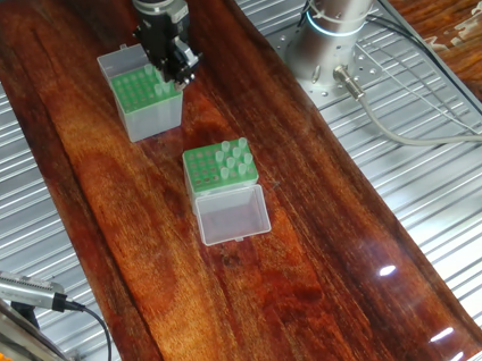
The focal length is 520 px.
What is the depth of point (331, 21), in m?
1.05
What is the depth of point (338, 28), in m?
1.06
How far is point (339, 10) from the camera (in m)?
1.02
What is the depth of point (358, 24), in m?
1.07
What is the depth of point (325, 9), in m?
1.03
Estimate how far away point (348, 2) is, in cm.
99.8
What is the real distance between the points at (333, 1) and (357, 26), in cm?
9.7
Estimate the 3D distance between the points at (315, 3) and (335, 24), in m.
0.06
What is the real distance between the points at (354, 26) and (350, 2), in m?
0.08
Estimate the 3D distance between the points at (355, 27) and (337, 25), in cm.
4.4
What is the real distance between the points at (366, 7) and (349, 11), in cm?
3.8
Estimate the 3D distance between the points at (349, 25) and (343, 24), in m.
0.01
